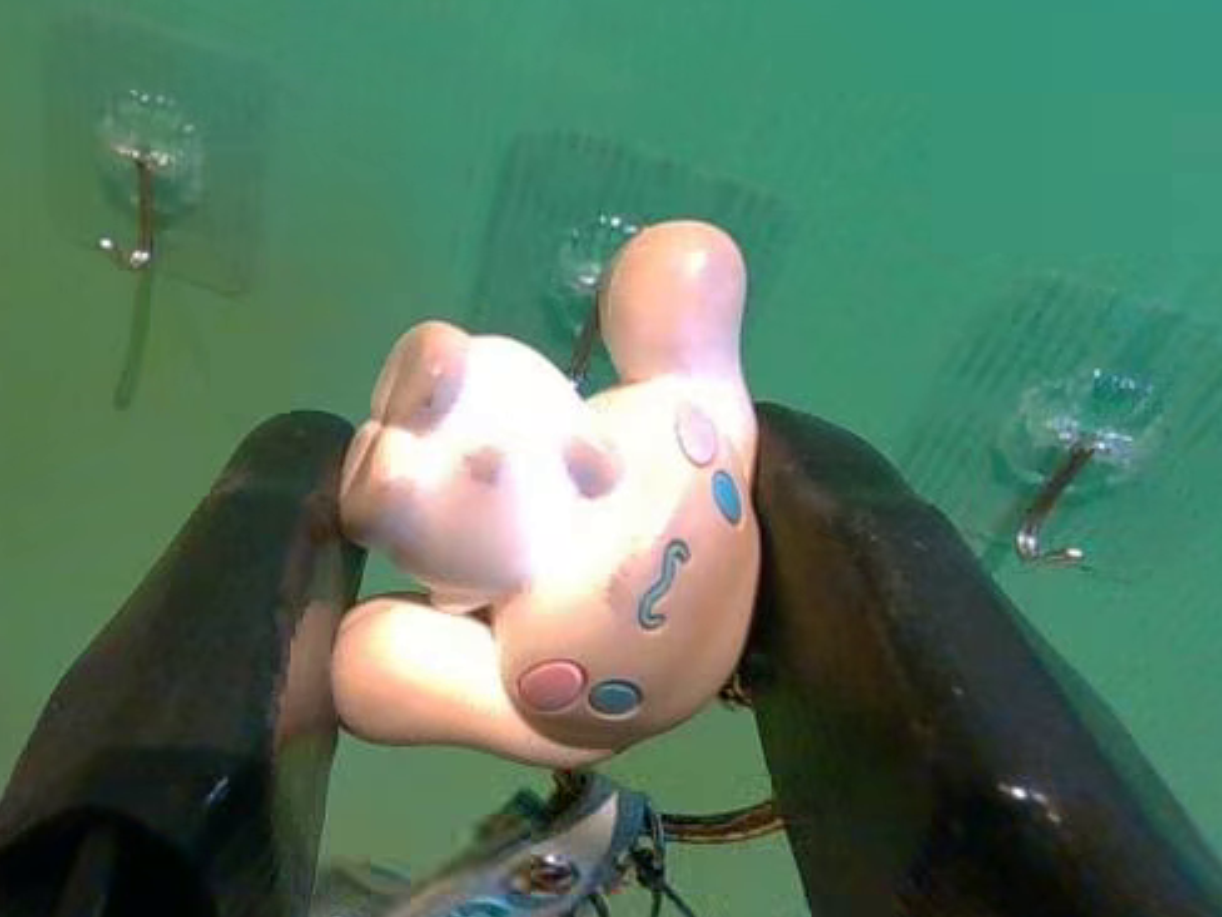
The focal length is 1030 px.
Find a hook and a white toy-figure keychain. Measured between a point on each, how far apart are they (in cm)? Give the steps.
Hook: at (1027, 542), depth ~ 21.0 cm
White toy-figure keychain: at (577, 534), depth ~ 8.3 cm
Difference in the image plane ~ 11.0 cm
Depth difference = 21.0 - 8.3 = 12.7 cm
Straight-line distance = sqrt(difference in the image plane**2 + depth difference**2) = sqrt(11.0**2 + 12.7**2) = 16.8 cm
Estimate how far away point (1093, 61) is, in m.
0.16
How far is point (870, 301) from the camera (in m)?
0.20
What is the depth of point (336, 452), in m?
0.09
